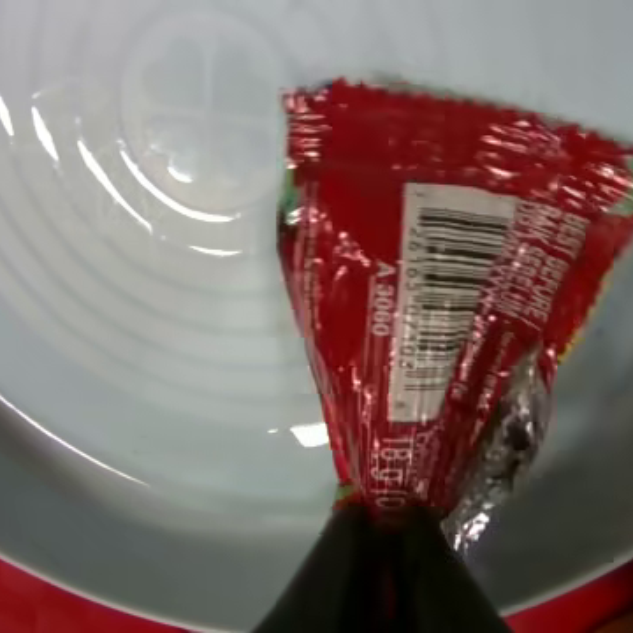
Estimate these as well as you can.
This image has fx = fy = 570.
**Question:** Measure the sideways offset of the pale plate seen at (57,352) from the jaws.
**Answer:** 6.5 centimetres left

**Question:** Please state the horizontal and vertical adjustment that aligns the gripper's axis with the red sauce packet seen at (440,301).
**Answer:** 0.9 centimetres right / 3.8 centimetres up

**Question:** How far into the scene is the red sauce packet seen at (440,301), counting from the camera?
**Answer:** About 8.4 centimetres

